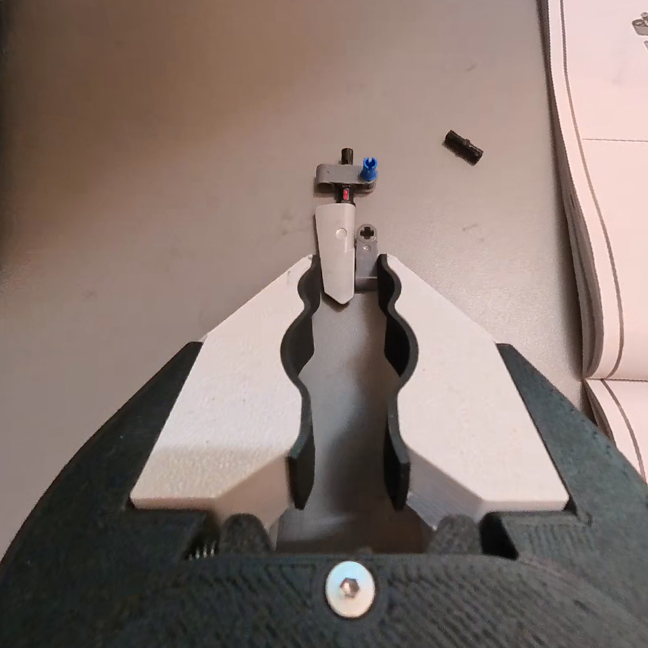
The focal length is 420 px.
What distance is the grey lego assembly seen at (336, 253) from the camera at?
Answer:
Approximately 5.9 in
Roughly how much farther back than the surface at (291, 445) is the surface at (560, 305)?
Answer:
Approximately 2.8 in
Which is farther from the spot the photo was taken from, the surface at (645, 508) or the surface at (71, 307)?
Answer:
The surface at (71, 307)
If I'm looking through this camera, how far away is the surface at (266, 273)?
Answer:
Approximately 6.2 in
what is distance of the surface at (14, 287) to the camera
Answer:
Approximately 6.5 in
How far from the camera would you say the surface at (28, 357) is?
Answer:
Approximately 6.2 in
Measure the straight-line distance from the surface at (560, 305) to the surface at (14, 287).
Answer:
Approximately 8.0 in
